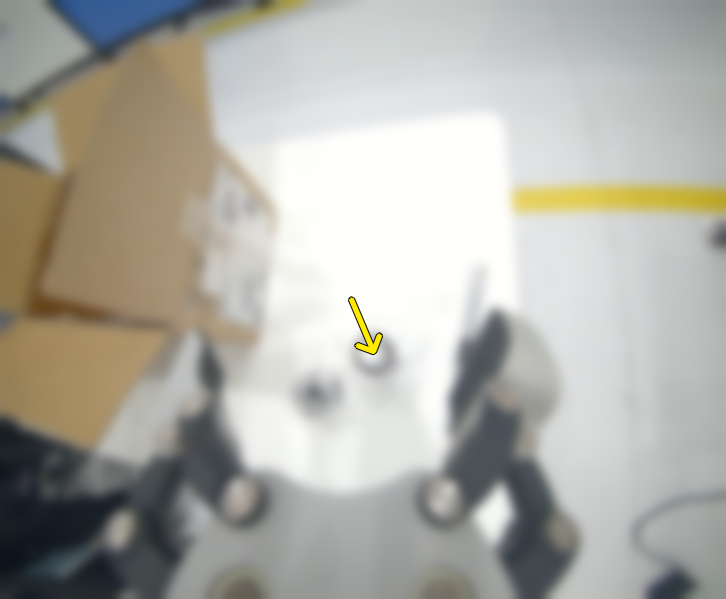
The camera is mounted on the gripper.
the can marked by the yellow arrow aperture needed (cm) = 4
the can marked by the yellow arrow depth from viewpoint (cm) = 28
